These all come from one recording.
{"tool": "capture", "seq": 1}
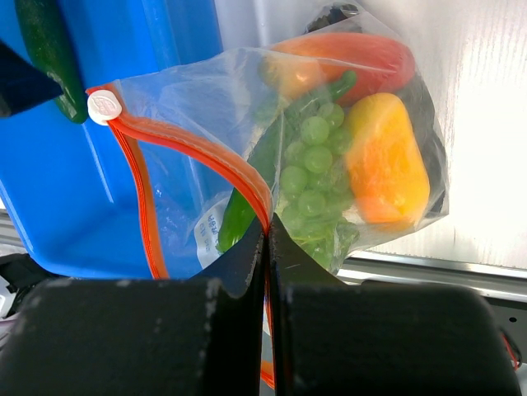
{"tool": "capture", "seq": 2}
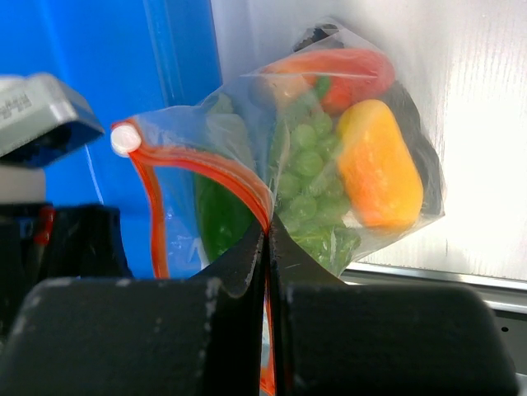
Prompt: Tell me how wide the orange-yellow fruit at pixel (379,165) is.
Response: The orange-yellow fruit at pixel (379,165) is roughly 58 millimetres across.

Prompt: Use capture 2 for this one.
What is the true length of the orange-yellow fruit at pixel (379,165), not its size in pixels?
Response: A ruler laid along the orange-yellow fruit at pixel (379,165) would read about 107 millimetres.

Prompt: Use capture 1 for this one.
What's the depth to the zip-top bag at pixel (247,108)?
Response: The camera's distance to the zip-top bag at pixel (247,108) comes out to 252 millimetres.

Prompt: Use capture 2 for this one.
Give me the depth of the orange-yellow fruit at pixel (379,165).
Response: Along the camera's viewing axis, the orange-yellow fruit at pixel (379,165) is 243 millimetres out.

